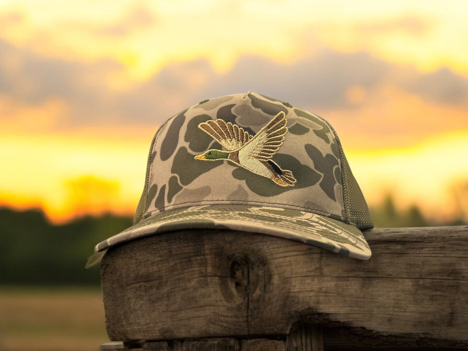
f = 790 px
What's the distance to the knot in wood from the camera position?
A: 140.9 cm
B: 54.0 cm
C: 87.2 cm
B

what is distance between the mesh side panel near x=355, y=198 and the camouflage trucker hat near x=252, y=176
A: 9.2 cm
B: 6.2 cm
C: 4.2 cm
A

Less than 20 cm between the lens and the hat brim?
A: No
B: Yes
A

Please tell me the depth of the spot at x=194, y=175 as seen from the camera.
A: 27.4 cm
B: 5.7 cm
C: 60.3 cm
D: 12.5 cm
C

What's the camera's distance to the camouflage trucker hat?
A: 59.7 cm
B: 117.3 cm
A

